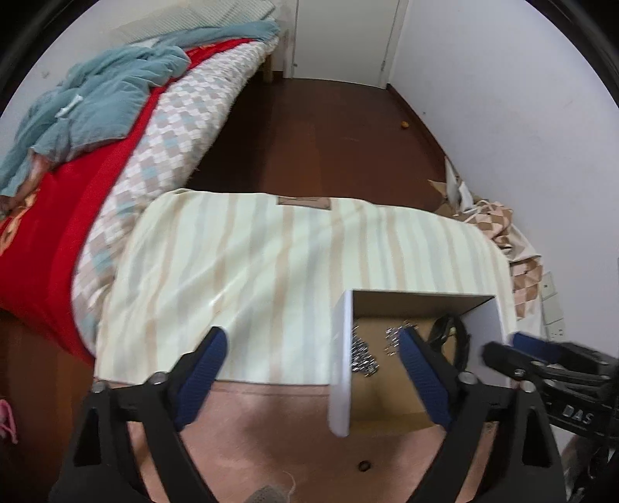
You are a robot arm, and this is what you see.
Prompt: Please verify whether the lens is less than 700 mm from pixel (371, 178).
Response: No.

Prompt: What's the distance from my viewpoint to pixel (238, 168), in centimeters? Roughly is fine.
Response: 98

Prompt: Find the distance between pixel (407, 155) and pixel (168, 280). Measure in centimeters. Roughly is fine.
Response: 132

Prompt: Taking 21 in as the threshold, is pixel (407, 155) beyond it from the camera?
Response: Yes.

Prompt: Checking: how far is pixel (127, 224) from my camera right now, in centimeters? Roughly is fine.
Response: 27

